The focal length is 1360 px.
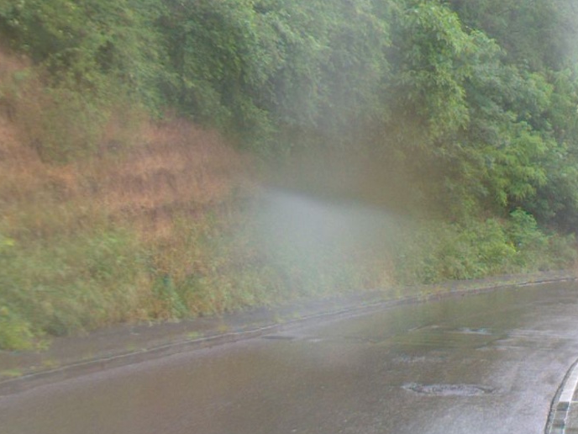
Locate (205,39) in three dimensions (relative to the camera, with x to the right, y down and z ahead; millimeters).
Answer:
(-1489, -3070, 25264)

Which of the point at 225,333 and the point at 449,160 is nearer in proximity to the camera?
the point at 225,333

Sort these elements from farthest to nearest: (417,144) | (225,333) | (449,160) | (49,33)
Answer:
1. (449,160)
2. (417,144)
3. (49,33)
4. (225,333)

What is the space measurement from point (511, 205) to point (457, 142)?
856 centimetres

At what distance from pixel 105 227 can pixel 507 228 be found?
2553 centimetres

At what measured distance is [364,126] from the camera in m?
34.8

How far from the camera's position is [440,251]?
122 feet

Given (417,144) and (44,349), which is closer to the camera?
(44,349)

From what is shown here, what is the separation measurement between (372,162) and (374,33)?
4.65m

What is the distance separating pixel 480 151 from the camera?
46070 mm

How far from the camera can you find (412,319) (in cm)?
3501

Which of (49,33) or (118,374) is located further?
(49,33)

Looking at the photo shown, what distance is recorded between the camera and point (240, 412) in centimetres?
1177

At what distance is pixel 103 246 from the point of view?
1964cm

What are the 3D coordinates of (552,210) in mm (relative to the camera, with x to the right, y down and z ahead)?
(9213, -234, 46932)

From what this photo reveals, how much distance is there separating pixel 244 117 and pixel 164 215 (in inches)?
202

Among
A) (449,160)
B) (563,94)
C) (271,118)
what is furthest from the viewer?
(563,94)

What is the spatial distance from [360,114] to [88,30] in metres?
13.5

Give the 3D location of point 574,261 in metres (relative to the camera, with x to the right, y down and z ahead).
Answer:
(10.35, 1.52, 48.57)

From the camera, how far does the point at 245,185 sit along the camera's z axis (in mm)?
26578

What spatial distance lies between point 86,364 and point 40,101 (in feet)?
23.1

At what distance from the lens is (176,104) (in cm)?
2522

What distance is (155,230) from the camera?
22.7m
